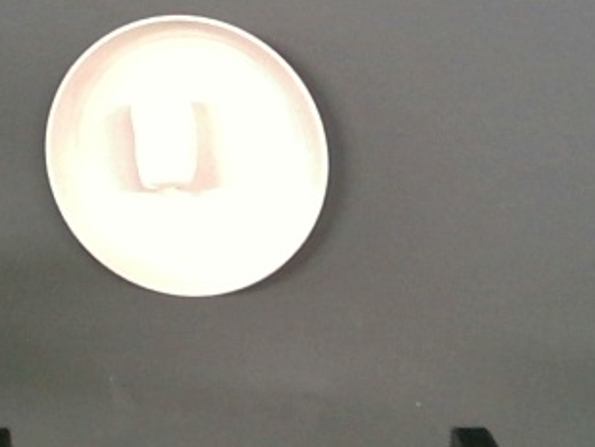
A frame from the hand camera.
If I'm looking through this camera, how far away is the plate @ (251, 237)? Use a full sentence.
Measured from the camera, the plate @ (251, 237) is 52.5 centimetres away.
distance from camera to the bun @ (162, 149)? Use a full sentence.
The range from the camera to the bun @ (162, 149) is 48.6 centimetres.
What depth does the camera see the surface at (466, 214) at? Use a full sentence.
The estimated depth of the surface at (466, 214) from the camera is 52.8 centimetres.
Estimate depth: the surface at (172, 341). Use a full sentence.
The camera depth at the surface at (172, 341) is 57.3 centimetres.
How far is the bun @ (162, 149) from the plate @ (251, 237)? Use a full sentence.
A straight line from the bun @ (162, 149) to the plate @ (251, 237) would be 9.0 centimetres long.
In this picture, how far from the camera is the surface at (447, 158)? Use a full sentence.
Measured from the camera, the surface at (447, 158) is 51.7 centimetres away.
